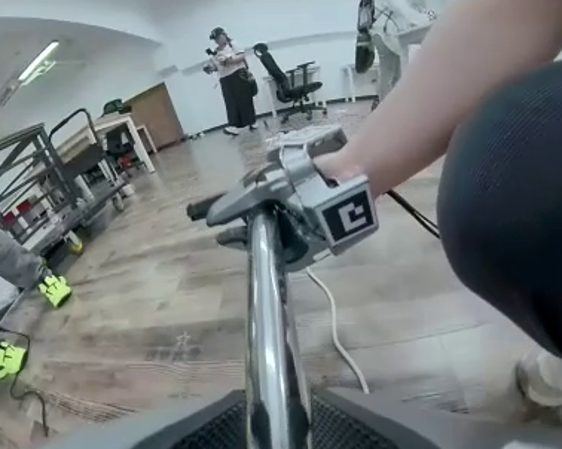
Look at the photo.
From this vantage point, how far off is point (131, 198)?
Maybe 163.8 centimeters.

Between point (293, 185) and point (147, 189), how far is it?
About 187.1 centimeters apart.

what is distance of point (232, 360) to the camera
36.2 centimeters.

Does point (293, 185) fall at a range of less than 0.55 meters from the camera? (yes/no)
yes

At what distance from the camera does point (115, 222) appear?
Approximately 126.0 centimeters.

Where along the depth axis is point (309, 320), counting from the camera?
The camera is 41.2 centimeters from point (309, 320).

